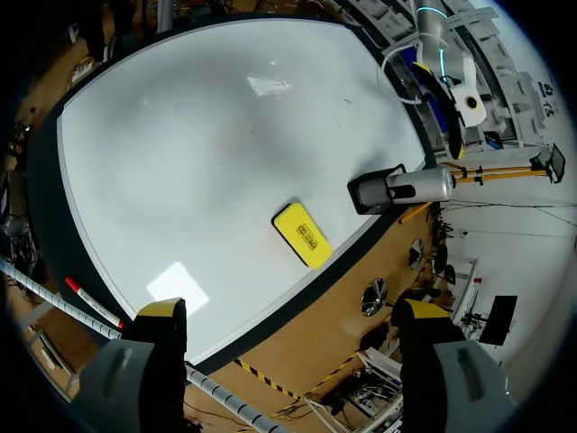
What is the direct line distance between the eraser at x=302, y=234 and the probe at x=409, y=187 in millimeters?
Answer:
182 mm.
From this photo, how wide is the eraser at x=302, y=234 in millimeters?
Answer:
53 mm.
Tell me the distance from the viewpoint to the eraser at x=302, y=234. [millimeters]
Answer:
292 mm.
